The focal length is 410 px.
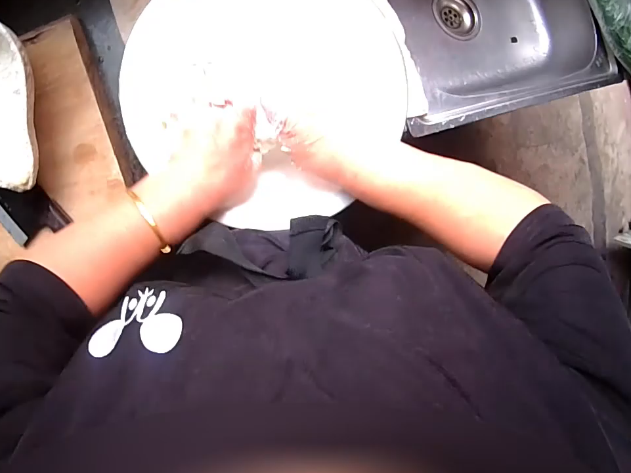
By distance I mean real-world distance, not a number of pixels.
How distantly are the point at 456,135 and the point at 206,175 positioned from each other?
137.6 cm

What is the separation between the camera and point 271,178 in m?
0.476

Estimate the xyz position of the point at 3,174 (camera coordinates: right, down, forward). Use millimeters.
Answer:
(-328, -68, 334)

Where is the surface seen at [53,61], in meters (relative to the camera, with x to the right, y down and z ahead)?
(-0.298, -0.211, 0.370)

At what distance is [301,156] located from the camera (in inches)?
15.17

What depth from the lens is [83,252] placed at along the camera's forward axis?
0.269m

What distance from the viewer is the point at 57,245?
27.0 cm

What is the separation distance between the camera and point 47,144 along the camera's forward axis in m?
0.388

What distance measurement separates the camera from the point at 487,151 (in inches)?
55.83

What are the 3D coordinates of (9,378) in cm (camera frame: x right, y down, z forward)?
(-17.8, 9.0, 18.0)

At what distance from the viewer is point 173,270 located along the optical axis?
0.407 metres

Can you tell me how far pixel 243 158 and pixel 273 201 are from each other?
0.081 metres

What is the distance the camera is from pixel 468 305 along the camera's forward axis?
0.752 feet

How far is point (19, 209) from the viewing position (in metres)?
0.393
